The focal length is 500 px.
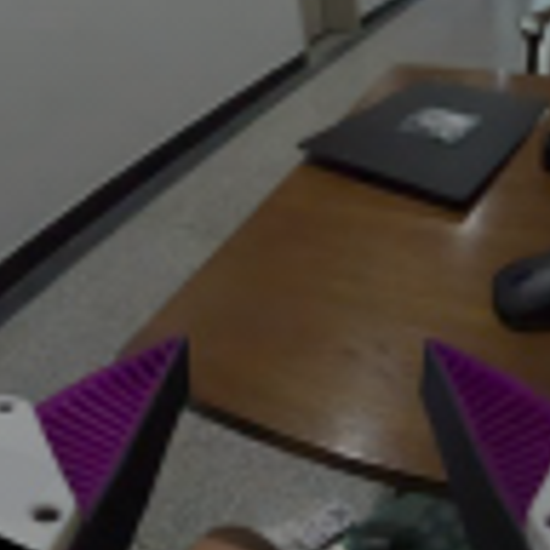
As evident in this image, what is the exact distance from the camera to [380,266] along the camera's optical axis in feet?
1.44

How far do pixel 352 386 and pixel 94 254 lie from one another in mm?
1772

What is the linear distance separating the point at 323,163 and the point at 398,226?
162 mm

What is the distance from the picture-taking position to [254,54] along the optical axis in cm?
269.9

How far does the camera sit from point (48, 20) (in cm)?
153.2

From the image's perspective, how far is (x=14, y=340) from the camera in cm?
159.5

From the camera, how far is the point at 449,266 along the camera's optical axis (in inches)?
16.62

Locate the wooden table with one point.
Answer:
[352, 300]

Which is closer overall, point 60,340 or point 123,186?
point 60,340

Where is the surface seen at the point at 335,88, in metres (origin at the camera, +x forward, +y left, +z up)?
(2.888, -0.364, 1.124)

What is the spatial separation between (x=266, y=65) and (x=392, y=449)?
2.87 meters

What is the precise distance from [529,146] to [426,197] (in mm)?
178

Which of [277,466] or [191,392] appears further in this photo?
[277,466]

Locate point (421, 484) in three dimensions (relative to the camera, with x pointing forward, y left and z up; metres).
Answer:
(0.287, -0.087, -0.136)

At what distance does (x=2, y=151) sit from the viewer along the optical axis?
1.58 metres

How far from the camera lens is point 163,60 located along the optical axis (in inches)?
83.38

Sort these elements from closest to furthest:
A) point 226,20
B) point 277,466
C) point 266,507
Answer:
1. point 266,507
2. point 277,466
3. point 226,20

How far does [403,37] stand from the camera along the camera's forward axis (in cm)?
356.1
